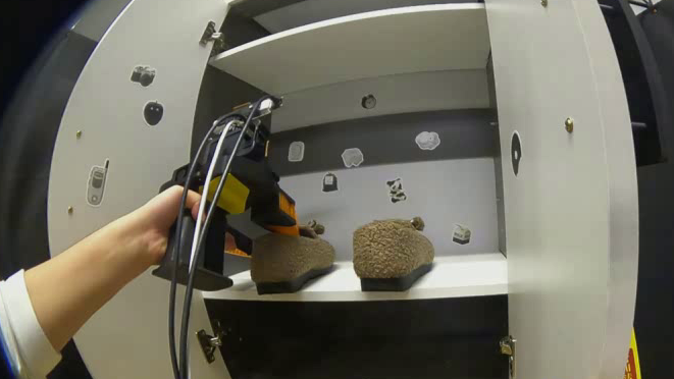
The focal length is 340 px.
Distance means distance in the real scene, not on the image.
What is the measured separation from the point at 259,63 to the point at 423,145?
1.371ft

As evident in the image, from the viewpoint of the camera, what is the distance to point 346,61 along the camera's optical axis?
65.9 cm

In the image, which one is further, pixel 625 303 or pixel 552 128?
pixel 552 128

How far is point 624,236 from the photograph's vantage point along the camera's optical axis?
0.091m

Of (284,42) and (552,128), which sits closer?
(552,128)

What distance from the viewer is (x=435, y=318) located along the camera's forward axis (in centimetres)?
59.0

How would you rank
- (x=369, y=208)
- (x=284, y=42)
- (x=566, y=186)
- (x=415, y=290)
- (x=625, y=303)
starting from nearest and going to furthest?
(x=625, y=303)
(x=566, y=186)
(x=415, y=290)
(x=284, y=42)
(x=369, y=208)

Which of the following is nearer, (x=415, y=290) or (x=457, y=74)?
(x=415, y=290)

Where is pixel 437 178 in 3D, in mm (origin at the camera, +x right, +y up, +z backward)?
(210, 28, -663)

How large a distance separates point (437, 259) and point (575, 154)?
0.487 m

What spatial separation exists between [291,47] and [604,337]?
667 millimetres

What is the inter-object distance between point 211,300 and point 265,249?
0.536 ft

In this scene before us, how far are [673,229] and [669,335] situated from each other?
1.365 ft

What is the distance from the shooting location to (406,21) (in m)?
0.493

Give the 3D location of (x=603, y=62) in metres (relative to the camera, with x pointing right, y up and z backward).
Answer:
(0.107, 0.074, -0.100)

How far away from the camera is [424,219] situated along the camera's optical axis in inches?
26.33

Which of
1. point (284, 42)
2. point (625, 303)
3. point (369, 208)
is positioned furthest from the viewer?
point (369, 208)

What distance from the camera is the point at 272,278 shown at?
0.434 metres

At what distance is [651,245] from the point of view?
0.621m

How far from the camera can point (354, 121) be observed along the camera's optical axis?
0.735 m

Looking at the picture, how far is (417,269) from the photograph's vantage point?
409mm

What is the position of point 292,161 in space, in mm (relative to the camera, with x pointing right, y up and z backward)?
(-111, 77, -781)

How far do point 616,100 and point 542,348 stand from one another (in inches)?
8.12
